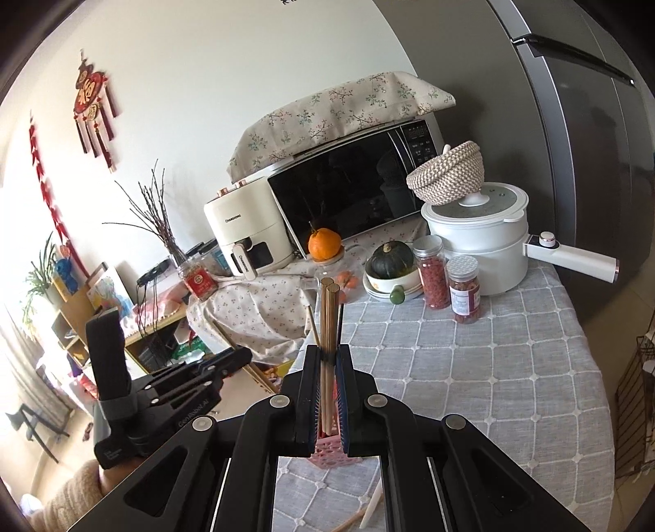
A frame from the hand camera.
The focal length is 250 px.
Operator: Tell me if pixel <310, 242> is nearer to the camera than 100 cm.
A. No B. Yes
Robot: B.
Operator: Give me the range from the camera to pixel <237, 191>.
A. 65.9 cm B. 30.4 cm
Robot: A.
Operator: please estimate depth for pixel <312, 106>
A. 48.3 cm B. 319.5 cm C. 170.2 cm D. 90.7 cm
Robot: A.
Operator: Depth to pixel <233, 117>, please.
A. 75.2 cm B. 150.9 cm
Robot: A.
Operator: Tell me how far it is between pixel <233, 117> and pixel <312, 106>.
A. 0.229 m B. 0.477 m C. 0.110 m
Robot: B.
